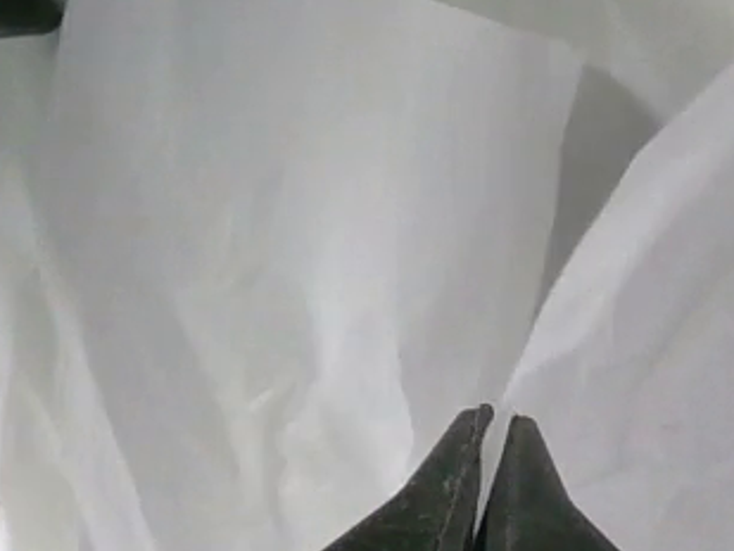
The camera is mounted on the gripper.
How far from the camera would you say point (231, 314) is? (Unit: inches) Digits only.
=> 10.8
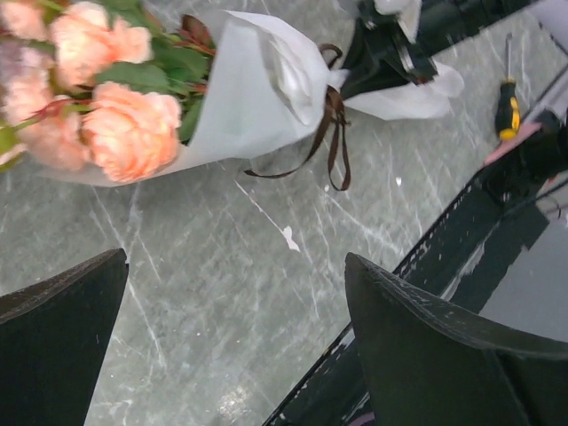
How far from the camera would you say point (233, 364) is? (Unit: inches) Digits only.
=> 16.2
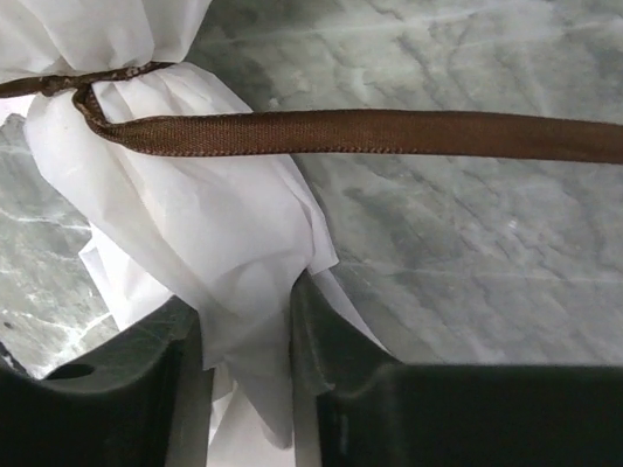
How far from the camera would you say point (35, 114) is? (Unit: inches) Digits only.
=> 4.6
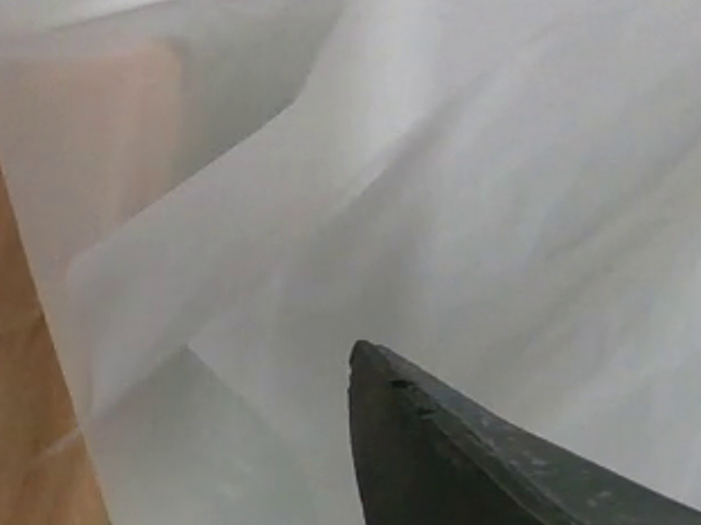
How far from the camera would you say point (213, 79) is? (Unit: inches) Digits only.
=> 10.5
